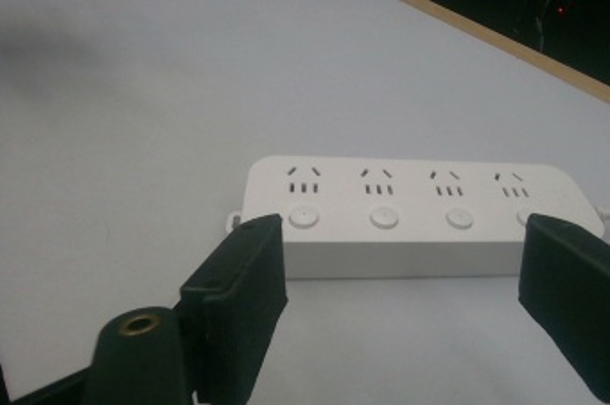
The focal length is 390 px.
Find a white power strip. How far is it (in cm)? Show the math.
Pixel: (390, 219)
Edges: (241, 216), (596, 216)
Size in pixels = 596 − 241 = 355 px
Real size ≈ 20.0 cm
Depth = focal length × real size ÷ size in pixels = 390 × 20.0 ÷ 355 = 22.0 cm
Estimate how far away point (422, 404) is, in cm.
17.2
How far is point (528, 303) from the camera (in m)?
0.10
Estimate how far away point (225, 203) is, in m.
0.24
